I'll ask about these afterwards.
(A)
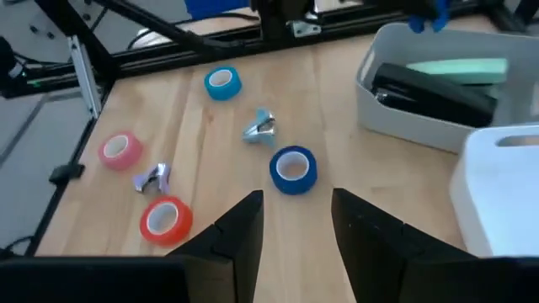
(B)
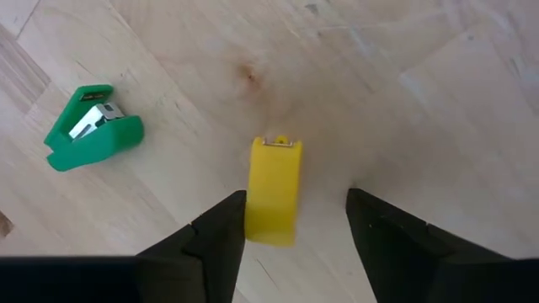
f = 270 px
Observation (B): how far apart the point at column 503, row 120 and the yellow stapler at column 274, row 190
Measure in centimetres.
7.6 centimetres.
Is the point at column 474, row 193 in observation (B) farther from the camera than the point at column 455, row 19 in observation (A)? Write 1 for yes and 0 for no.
0
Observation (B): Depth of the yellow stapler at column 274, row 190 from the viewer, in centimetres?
9.0 centimetres.
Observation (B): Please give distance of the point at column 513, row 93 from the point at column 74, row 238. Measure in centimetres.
20.4 centimetres.
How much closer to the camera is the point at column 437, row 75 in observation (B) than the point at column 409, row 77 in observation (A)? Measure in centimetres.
26.2 centimetres.
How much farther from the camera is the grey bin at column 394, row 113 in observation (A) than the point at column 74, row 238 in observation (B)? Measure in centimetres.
18.0 centimetres.
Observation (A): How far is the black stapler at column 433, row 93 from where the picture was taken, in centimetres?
33.6 centimetres.
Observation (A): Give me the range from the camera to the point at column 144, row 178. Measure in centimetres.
39.2 centimetres.
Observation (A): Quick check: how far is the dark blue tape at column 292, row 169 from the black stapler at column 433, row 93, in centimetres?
19.8 centimetres.
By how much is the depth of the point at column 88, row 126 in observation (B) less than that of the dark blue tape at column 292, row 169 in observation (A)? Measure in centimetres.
25.2 centimetres.
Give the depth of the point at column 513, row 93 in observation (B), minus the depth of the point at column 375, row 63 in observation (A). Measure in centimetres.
-30.0 centimetres.
